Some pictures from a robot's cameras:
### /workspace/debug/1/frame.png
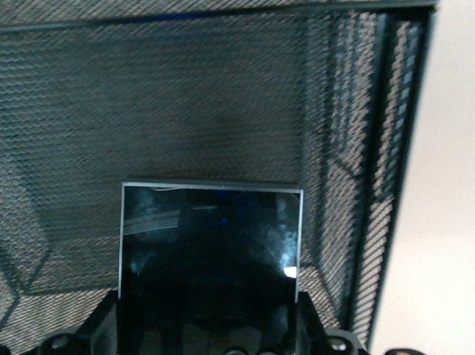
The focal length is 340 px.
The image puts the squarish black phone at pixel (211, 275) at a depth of 13.4 cm.
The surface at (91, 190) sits 29.4 cm from the camera.
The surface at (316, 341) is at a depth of 11.4 cm.
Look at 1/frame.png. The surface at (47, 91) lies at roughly 25.2 cm from the camera.
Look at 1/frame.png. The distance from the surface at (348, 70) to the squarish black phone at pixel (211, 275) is 12.5 cm.
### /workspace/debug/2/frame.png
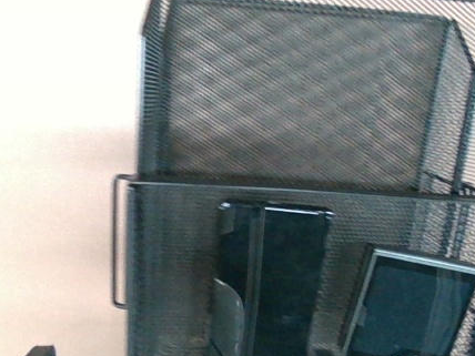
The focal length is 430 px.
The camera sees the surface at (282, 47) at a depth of 38.4 cm.
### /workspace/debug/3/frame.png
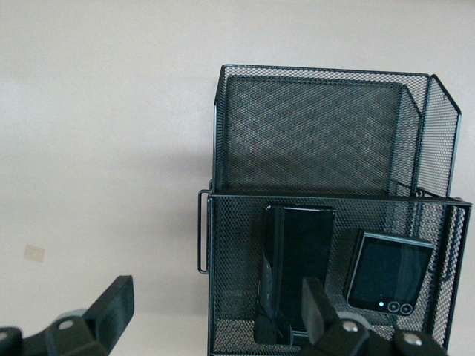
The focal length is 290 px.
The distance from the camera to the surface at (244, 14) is 38.6 cm.
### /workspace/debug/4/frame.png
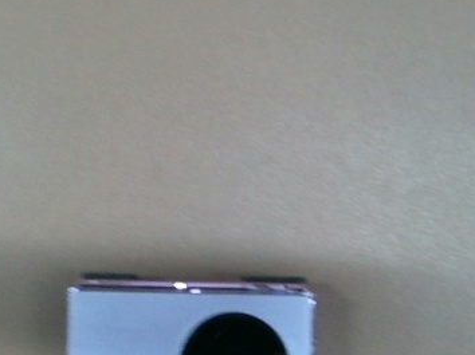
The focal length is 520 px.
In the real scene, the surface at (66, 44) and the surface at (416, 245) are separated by 13.5 cm, point to point.
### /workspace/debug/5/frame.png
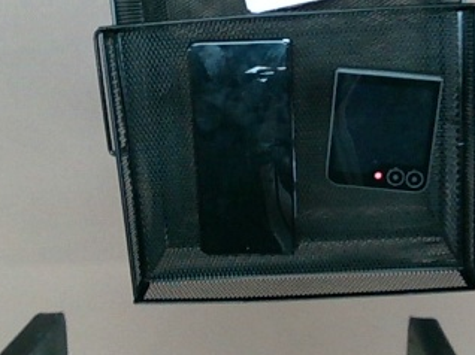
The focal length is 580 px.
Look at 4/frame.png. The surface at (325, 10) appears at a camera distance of 17.3 cm.
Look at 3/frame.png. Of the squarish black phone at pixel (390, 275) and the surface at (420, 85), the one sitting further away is the surface at (420, 85).
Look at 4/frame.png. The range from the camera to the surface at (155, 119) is 17.5 cm.
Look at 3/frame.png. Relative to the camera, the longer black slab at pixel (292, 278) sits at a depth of 29.6 cm.
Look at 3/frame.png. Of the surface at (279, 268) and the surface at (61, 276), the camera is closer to the surface at (279, 268).
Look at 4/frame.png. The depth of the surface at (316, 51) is 17.2 cm.
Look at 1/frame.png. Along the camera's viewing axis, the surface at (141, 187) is 13.0 cm out.
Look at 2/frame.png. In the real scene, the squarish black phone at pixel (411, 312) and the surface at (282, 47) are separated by 23.8 cm, point to point.
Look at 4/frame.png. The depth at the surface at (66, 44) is 18.2 cm.
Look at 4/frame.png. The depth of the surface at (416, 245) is 16.0 cm.
